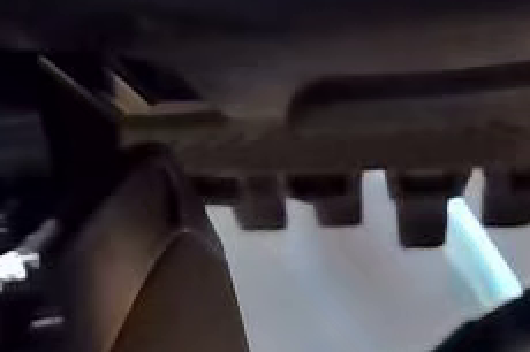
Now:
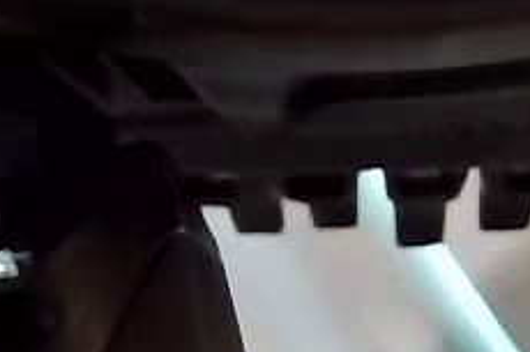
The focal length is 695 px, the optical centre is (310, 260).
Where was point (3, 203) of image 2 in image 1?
on the gripper
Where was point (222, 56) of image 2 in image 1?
on the gripper
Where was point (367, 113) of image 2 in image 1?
on the gripper
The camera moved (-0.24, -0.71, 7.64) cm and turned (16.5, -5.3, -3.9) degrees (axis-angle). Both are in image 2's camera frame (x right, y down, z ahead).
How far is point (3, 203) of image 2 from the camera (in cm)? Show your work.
Match in image 1: it moves with the camera, so can't triangulate
Depth by eye ≈ 5.6 cm
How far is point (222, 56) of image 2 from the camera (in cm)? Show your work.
Match in image 1: it moves with the camera, so can't triangulate
Depth by eye ≈ 4.9 cm
